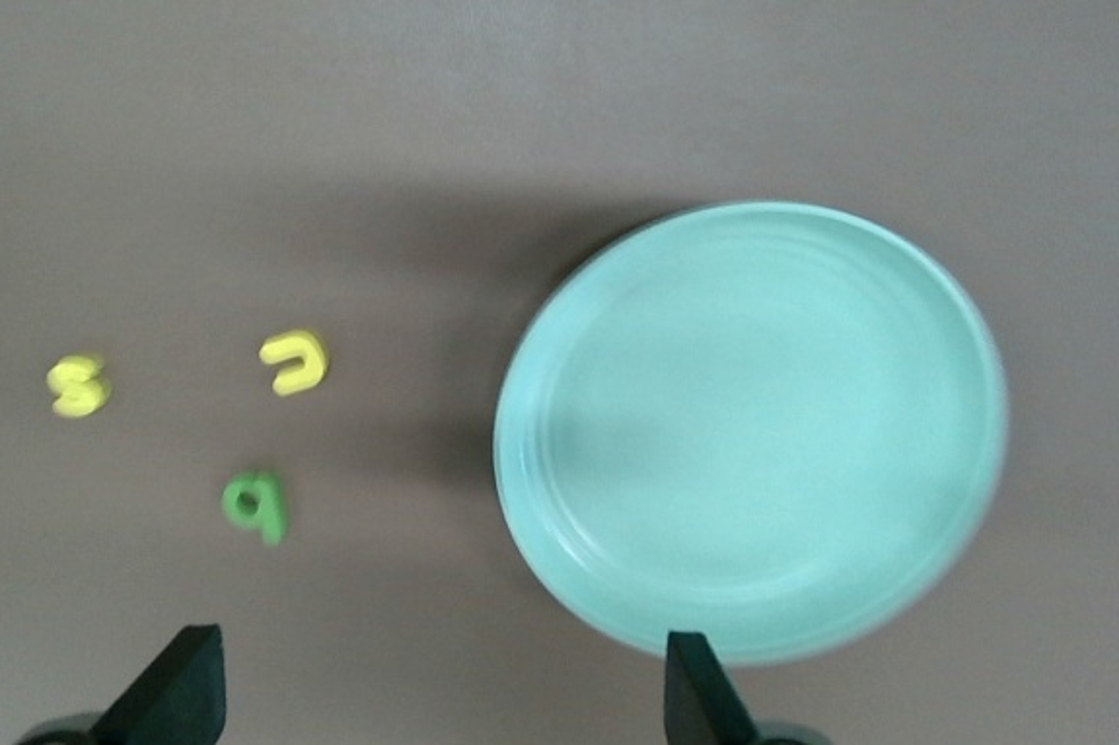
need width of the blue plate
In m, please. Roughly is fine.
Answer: 0.20 m.
